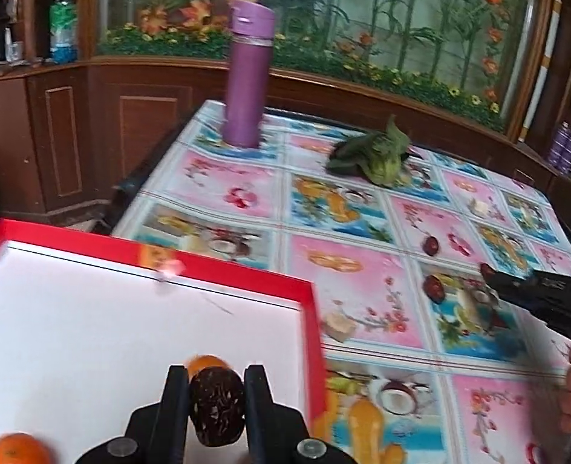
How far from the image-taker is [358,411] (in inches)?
9.15

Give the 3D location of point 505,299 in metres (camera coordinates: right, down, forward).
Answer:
(0.222, 0.056, 0.319)

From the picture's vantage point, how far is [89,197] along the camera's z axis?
148.6cm

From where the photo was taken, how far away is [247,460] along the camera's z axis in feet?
0.588

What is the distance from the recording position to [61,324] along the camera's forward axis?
0.214m

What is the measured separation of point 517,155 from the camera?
4.701 feet

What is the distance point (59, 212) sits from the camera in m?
1.402

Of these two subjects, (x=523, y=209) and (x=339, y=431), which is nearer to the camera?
(x=339, y=431)

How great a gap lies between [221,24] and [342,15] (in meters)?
0.453

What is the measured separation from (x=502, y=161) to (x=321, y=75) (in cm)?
88.4

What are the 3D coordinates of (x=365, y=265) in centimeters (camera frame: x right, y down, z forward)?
(8.2, 3.2, 37.3)

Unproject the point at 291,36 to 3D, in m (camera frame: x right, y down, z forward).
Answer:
(0.056, -0.750, 1.293)

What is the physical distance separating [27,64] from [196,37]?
663 millimetres

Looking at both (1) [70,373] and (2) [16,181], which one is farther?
(2) [16,181]

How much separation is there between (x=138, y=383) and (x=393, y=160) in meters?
0.449

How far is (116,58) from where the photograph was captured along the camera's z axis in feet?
3.902

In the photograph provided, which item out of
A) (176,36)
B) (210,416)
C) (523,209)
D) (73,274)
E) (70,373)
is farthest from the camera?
(176,36)

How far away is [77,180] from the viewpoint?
4.626 ft

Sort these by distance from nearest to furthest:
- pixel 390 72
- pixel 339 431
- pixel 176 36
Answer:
pixel 339 431, pixel 176 36, pixel 390 72

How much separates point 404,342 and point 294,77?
117.1cm

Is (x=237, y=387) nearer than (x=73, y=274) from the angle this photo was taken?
Yes

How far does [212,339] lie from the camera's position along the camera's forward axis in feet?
0.802

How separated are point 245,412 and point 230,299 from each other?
0.594 feet
